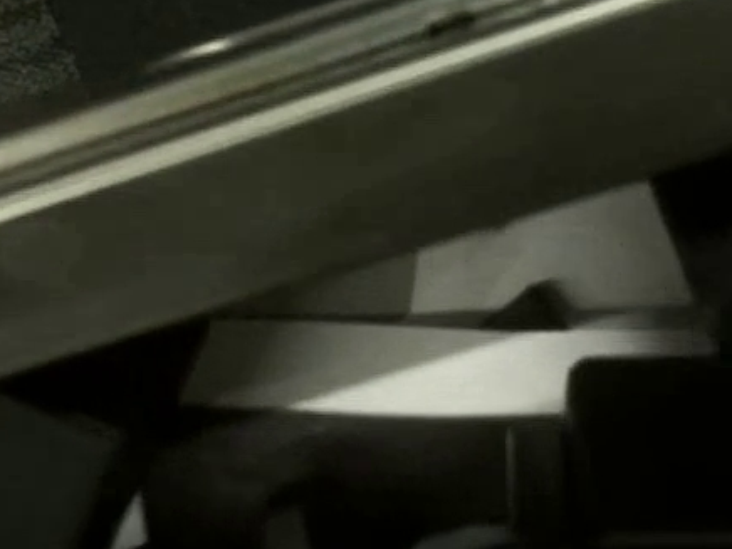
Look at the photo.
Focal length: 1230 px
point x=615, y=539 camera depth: 0.12 m
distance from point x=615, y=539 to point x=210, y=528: 0.10 m
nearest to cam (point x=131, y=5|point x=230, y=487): point x=230, y=487
